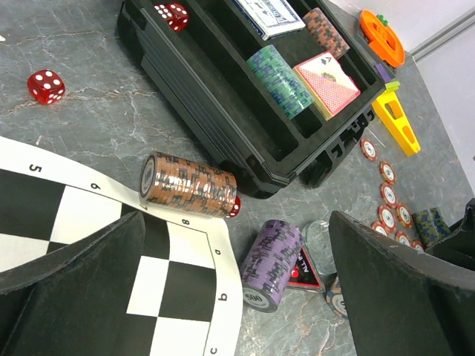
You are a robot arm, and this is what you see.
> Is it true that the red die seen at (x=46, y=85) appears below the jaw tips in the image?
No.
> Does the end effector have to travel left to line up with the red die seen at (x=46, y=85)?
Yes
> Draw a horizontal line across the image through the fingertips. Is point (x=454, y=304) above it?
No.
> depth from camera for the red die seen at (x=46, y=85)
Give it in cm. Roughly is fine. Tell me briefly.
In this image, the depth of the red die seen at (x=46, y=85) is roughly 22 centimeters.
